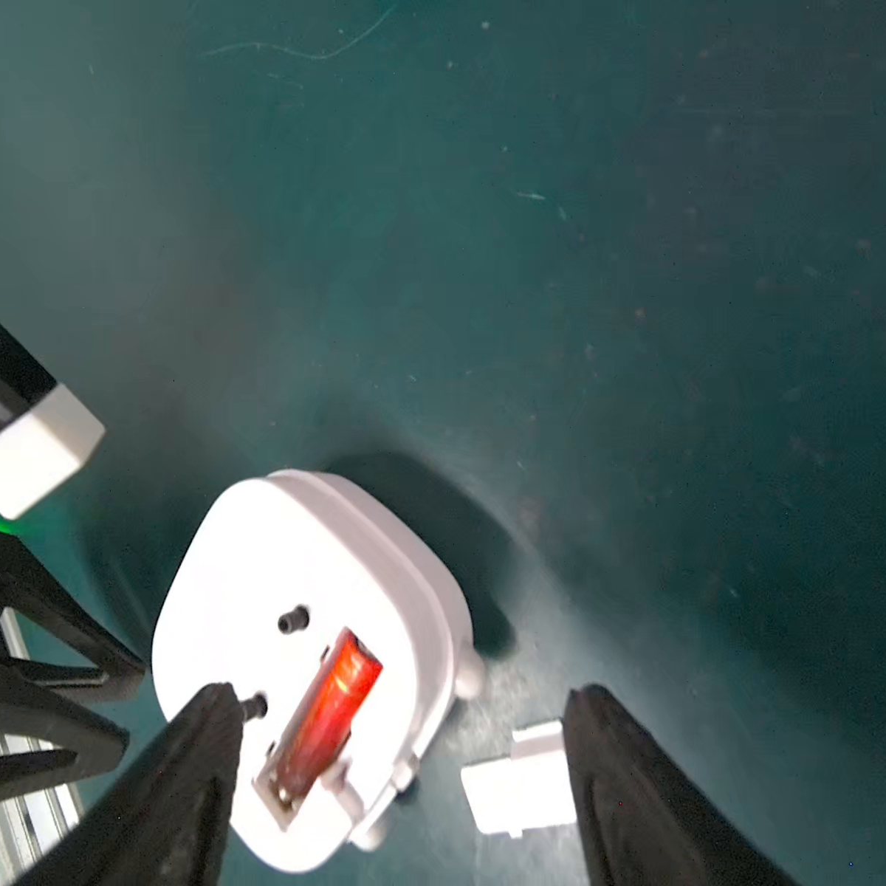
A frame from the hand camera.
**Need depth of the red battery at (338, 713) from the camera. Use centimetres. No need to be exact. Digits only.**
13

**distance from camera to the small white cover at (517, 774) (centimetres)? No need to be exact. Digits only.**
15

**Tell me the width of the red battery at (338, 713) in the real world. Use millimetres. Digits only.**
16

